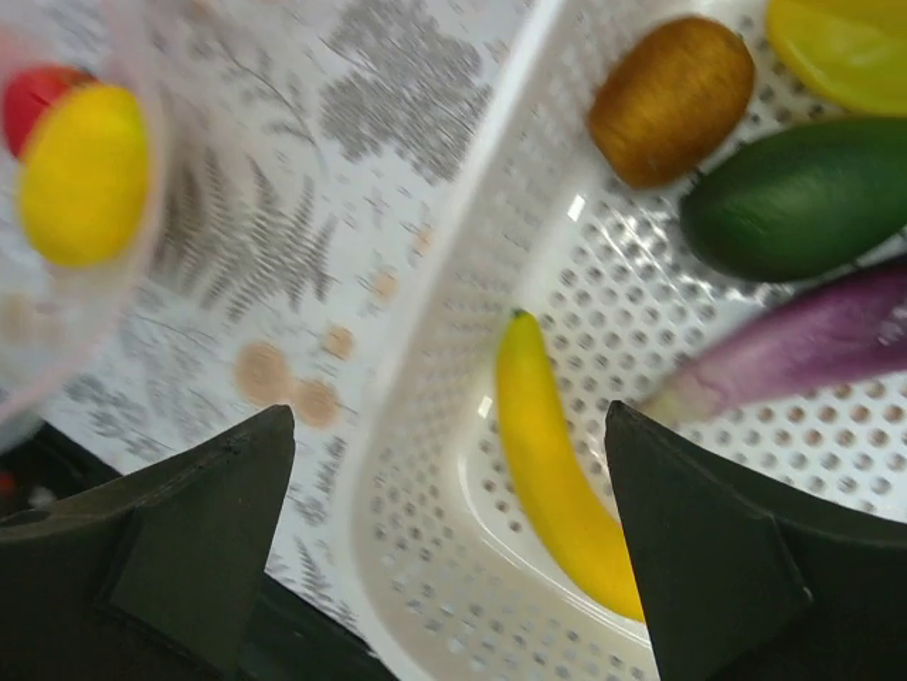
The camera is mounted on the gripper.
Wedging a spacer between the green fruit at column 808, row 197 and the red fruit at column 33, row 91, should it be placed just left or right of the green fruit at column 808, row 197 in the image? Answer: Left
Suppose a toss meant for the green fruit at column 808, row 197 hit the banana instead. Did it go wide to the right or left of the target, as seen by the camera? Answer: Left
